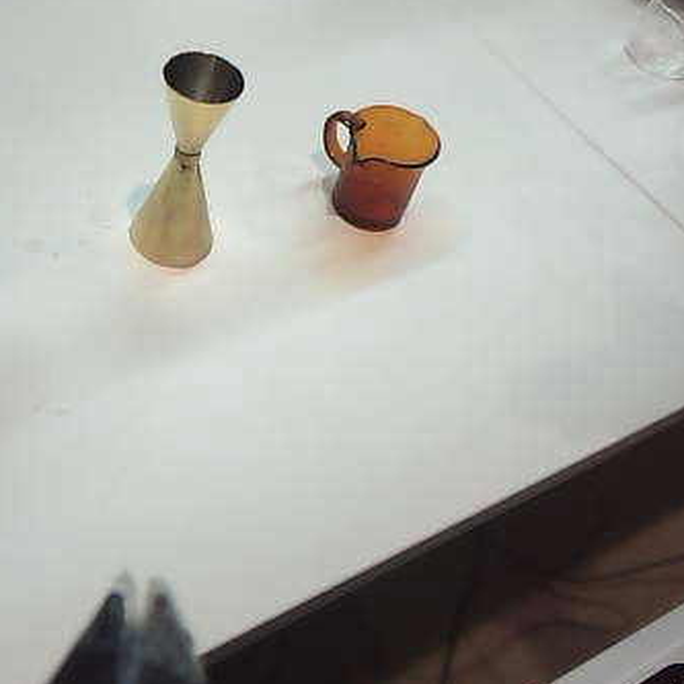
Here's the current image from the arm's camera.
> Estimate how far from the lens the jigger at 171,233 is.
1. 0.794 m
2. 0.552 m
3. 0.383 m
2
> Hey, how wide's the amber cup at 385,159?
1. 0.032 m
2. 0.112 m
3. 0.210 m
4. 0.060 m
4
